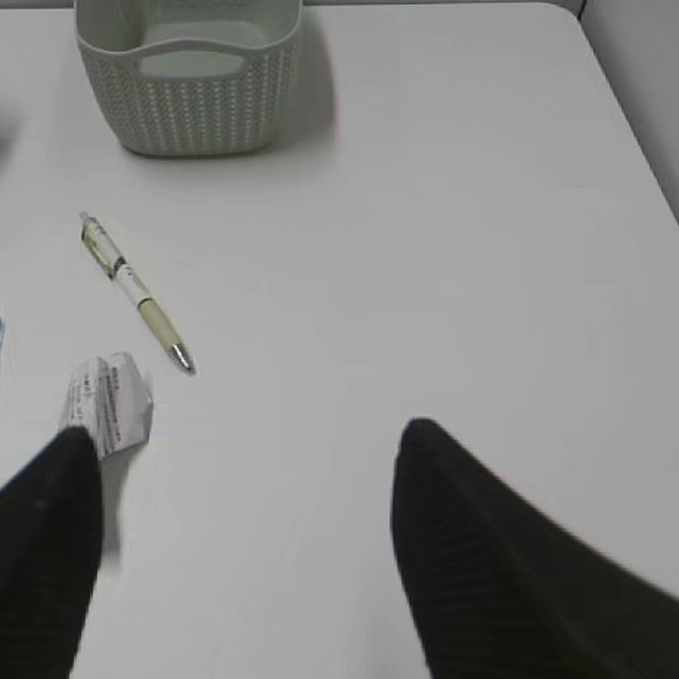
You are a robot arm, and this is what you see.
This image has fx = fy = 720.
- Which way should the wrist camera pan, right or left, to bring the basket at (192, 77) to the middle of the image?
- Left
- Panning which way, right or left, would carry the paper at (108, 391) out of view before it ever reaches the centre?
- Right
